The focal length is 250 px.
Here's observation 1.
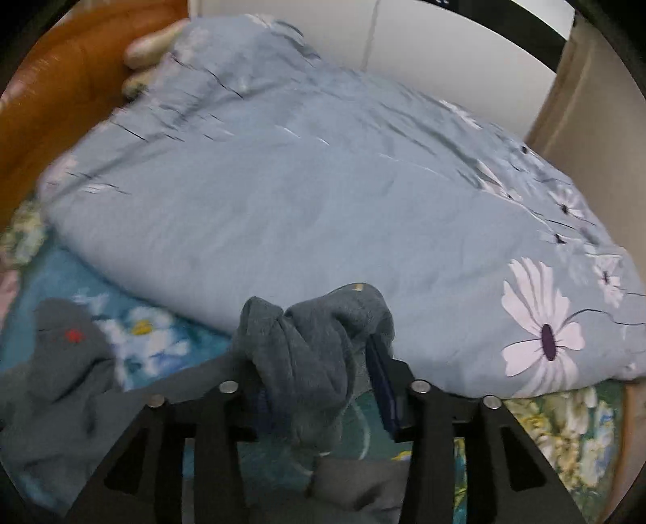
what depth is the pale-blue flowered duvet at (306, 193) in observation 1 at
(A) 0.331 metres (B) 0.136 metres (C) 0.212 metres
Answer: A
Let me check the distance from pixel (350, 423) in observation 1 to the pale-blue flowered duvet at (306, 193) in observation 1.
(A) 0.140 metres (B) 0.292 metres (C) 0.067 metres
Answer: B
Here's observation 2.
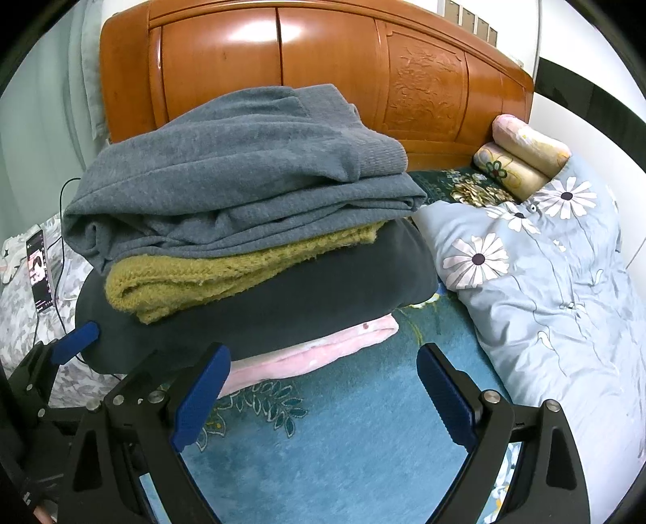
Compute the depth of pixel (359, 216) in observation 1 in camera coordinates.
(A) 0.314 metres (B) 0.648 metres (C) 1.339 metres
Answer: A
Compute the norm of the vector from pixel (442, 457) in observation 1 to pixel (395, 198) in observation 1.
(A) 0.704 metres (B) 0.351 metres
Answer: B
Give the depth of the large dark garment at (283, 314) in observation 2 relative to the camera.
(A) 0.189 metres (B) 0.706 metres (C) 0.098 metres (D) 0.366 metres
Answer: A
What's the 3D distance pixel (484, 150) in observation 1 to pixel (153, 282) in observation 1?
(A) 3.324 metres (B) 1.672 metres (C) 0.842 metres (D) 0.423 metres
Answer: C
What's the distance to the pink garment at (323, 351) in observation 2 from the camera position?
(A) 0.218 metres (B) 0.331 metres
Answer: B
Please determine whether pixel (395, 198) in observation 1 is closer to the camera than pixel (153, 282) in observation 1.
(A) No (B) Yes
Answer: A
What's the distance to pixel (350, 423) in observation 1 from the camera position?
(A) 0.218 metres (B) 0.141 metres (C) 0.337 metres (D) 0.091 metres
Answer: A
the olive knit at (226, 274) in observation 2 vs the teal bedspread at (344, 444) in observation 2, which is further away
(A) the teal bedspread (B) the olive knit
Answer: A
